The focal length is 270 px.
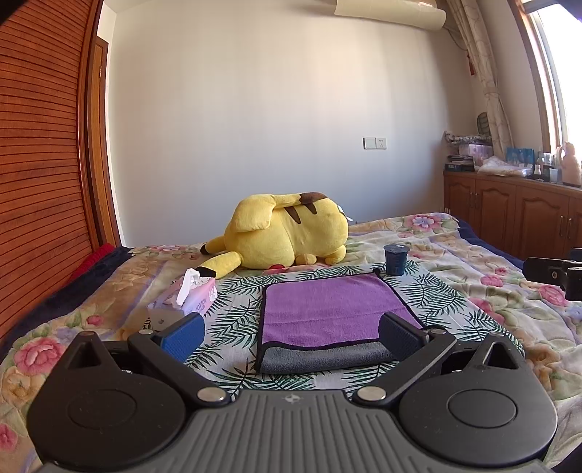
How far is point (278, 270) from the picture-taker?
0.790 m

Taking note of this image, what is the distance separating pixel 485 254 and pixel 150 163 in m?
2.025

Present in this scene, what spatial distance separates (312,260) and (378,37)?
1.864 m

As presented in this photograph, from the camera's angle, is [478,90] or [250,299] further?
[478,90]

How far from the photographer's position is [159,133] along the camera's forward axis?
1.615 meters

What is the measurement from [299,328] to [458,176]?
1.809 meters

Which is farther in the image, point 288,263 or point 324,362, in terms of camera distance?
point 288,263

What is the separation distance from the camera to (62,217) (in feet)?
2.065

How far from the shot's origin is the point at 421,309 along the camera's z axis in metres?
0.494

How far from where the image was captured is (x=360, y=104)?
1.663 metres

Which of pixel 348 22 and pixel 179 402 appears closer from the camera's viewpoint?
pixel 179 402

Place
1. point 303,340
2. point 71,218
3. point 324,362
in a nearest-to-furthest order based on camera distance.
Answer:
1. point 324,362
2. point 303,340
3. point 71,218

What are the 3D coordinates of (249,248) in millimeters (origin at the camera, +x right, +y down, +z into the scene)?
(-129, -11, 782)

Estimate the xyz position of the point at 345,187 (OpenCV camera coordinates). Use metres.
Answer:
(0.363, -0.448, 1.838)

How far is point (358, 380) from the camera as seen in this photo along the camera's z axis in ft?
1.093

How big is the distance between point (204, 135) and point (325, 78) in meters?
0.930

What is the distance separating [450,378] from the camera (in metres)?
0.061

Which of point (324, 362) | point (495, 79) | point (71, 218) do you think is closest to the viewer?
point (324, 362)

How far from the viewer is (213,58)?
148.3cm

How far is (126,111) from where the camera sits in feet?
5.007

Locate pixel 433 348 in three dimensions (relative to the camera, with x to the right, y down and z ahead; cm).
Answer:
(4.8, 3.3, 8.0)

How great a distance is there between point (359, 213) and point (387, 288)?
4.548 feet

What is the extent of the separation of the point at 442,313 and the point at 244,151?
161.3cm
